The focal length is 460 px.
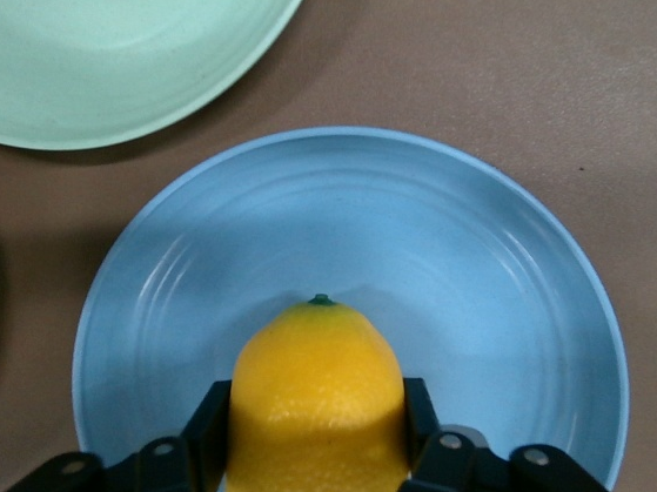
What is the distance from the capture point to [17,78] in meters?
0.165

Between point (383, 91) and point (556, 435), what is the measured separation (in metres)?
0.143

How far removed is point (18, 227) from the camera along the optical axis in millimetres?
191

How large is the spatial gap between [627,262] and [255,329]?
14.3 centimetres

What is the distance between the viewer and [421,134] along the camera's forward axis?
0.167 metres

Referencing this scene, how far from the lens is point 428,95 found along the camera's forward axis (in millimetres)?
165

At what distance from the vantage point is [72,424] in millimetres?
200

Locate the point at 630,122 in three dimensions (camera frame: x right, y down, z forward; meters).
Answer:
(0.110, -0.045, 0.158)

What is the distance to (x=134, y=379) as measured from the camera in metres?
0.178

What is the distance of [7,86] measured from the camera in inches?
6.43

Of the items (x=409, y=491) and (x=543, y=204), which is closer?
(x=409, y=491)

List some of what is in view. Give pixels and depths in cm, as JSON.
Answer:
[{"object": "blue plate", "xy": [498, 291], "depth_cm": 16.6}, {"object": "lemon", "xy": [314, 422], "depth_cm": 12.3}]

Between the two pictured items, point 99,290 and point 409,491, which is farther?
point 99,290

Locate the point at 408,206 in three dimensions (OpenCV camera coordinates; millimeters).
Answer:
(29, -15, 165)

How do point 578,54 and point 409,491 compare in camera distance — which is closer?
point 409,491

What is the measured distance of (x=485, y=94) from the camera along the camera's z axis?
16.3cm

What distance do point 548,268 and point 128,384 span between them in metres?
0.163

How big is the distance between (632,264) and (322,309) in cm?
11.8
